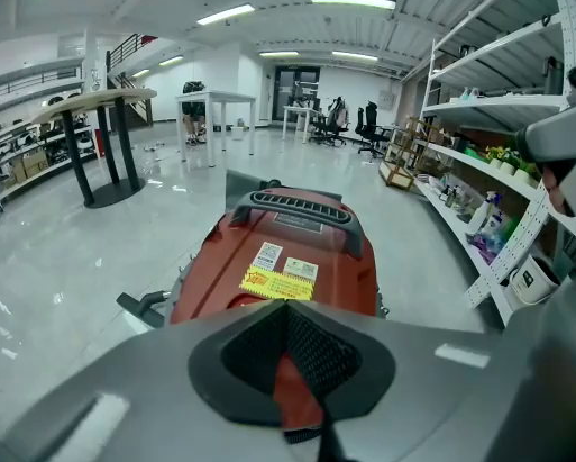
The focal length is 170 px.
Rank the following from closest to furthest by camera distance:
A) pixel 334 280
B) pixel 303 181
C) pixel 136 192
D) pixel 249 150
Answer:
pixel 334 280, pixel 136 192, pixel 303 181, pixel 249 150

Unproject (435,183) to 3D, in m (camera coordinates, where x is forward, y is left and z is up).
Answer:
(1.331, -1.446, 0.436)

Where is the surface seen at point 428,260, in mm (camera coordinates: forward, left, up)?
(853, -837, -186)

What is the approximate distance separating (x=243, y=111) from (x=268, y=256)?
18.954 ft

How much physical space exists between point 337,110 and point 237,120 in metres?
2.952

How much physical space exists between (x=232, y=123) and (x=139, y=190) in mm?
4557

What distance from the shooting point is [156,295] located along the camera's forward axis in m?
0.460

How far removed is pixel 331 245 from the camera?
184 millimetres

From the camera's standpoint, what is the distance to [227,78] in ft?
11.772

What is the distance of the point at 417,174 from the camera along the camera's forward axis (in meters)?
1.655

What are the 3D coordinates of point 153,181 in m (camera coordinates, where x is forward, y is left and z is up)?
(1.228, 1.206, 0.428)

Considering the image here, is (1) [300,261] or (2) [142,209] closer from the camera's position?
(1) [300,261]

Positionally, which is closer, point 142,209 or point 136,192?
point 142,209

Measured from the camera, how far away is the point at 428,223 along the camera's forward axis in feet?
4.002

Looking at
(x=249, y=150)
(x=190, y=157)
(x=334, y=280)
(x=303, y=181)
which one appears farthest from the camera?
(x=249, y=150)

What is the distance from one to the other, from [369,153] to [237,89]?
403.9 centimetres

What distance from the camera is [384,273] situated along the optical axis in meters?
0.751

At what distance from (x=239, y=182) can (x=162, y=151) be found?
9.234 feet

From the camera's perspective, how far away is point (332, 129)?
11.695 ft

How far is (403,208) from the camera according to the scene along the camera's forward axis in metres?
1.379

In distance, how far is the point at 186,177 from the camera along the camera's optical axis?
136.1 centimetres

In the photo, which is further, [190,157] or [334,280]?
[190,157]

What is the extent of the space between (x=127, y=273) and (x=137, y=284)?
96mm
